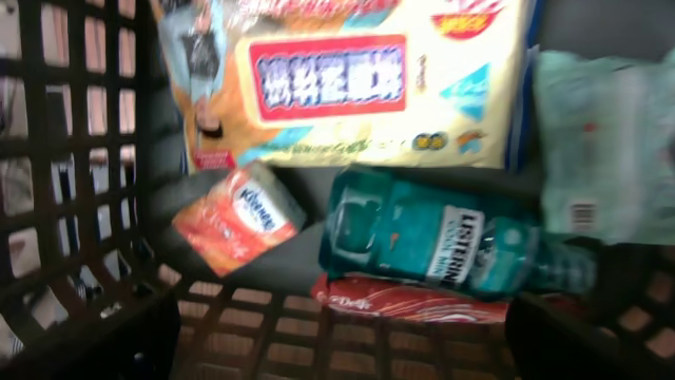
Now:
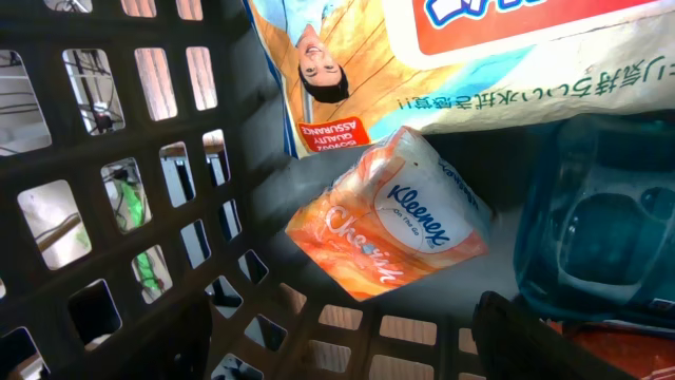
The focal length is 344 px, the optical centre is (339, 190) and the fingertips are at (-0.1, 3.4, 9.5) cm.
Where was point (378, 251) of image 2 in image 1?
[233, 234]
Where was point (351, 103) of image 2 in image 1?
[225, 142]
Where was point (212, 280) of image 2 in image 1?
[110, 251]
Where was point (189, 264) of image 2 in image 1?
[97, 234]
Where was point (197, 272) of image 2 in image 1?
[101, 242]
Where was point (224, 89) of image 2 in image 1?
[141, 120]
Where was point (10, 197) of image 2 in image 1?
out of view
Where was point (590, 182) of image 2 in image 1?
[344, 195]
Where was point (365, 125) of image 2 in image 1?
[233, 155]
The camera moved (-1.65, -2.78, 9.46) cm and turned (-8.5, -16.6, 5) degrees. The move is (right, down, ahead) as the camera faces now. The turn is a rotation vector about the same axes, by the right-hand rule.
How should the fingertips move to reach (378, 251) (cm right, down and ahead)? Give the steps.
Match in image 1: (233, 234)
Lens distortion: small
Without the rotation = (233, 234) rotated by (8.5, 16.6, -5) degrees = (338, 186)
Shift in y = 186 - 251 = -65 px
Pixels from centre = 186 - 190 = -4 px
Depth = (focal length * move down - pixels from centre * move ahead) / shift = (344 * (-2.78) - (-4) * 9.46) / (-65) = (-956.32 - (-37.84)) / (-65) = -918.48 / (-65) = 14.1 cm
Right of the camera = (x - centre x) * depth / focal length = (378 - 339) * 14.1 / 344 = 1.6 cm
Down from the camera = (y - centre y) * depth / focal length = (251 - 190) * 14.1 / 344 = 2.5 cm
Offset = (right, down, depth) - fingertips = (1.6, 2.5, 14.1) - (-0.1, 3.4, 9.5) = (1.7, -0.9, 4.6) cm
Between the fingers? no
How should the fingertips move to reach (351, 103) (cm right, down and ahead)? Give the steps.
Match in image 1: (225, 142)
Lens distortion: small
Without the rotation = (225, 142) rotated by (8.5, 16.6, -5) degrees = (321, 98)
Shift in x = 321 - 351 = -30 px
Pixels from centre = 321 - 339 = -18 px
Depth = (focal length * move right - pixels from centre * move ahead) / shift = (344 * (-1.65) - (-18) * 9.46) / (-30) = (-567.6 - (-170.28)) / (-30) = -397.32 / (-30) = 13.2 cm
Right of the camera = (x - centre x) * depth / focal length = (351 - 339) * 13.2 / 344 = 0.5 cm
Down from the camera = (y - centre y) * depth / focal length = (103 - 190) * 13.2 / 344 = -3.3 cm
Offset = (right, down, depth) - fingertips = (0.5, -3.3, 13.2) - (-0.1, 3.4, 9.5) = (0.6, -6.7, 3.7) cm
Between the fingers? no
